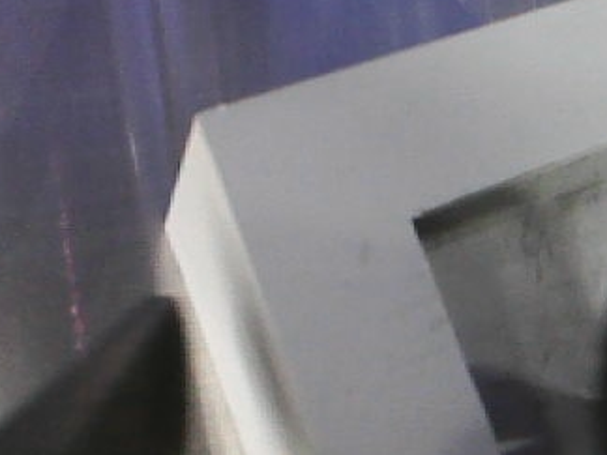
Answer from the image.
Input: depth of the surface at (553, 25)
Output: 11.3 cm
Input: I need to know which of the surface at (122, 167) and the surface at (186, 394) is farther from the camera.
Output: the surface at (122, 167)
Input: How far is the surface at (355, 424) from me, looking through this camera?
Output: 10.5 cm
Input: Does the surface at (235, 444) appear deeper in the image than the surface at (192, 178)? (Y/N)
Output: Y
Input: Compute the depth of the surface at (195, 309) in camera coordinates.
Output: 16.7 cm
